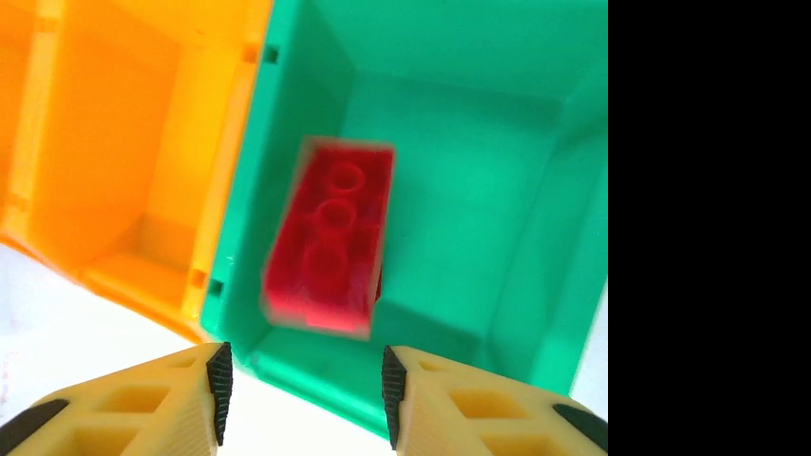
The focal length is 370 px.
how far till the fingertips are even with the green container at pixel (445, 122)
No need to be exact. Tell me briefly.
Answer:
Close to 12cm.
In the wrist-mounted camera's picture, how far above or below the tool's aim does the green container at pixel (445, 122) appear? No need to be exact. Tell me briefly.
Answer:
Estimate: 4cm up.
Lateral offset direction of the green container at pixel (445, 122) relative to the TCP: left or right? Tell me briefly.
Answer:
From what I can see, right.
